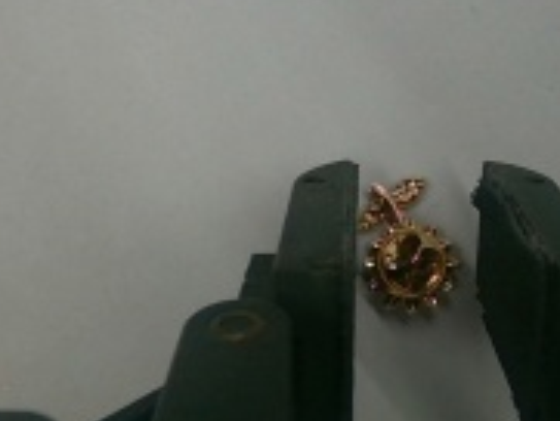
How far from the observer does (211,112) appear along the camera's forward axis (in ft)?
0.386

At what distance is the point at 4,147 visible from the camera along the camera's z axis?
12.1cm

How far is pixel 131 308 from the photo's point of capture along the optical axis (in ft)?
0.378

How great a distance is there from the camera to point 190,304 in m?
0.114

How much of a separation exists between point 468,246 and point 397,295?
0.014 meters

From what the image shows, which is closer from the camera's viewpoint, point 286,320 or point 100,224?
point 286,320

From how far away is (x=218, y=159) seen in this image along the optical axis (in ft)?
0.382

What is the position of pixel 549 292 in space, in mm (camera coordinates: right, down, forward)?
(29, 9, 69)

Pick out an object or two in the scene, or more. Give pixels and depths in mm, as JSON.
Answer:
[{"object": "small gold ornament", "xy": [413, 261], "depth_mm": 94}]

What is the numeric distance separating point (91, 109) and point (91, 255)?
25 mm

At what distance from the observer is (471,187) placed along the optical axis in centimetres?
11.1

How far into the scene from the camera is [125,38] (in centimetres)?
12.1

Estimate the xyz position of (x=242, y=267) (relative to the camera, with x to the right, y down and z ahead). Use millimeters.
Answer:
(-6, 9, 114)

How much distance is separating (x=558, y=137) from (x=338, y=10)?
0.044m

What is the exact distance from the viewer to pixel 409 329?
109 millimetres

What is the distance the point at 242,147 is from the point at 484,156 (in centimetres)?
4.1

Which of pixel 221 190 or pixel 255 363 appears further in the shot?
pixel 221 190
